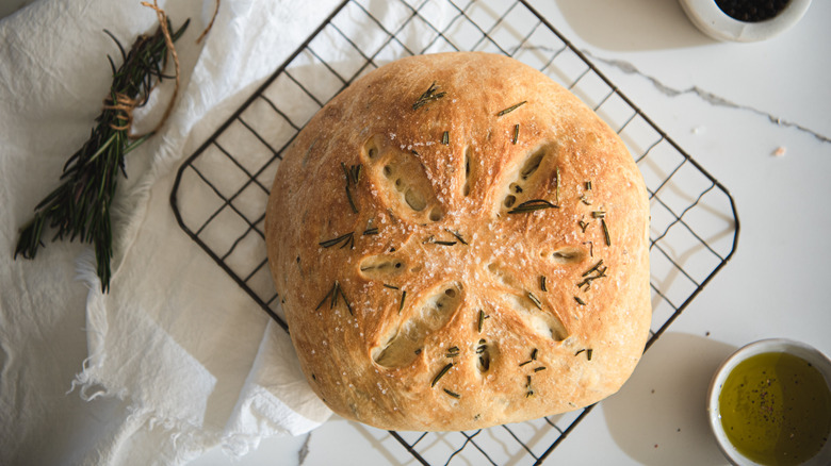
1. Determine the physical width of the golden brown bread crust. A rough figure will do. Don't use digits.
twenty-two centimetres
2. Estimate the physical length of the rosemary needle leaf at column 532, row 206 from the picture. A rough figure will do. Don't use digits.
three centimetres
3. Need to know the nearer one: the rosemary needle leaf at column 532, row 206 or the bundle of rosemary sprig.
the rosemary needle leaf
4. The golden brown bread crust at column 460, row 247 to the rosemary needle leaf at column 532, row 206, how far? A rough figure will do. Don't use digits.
four centimetres
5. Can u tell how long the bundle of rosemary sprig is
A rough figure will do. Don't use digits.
eighteen centimetres
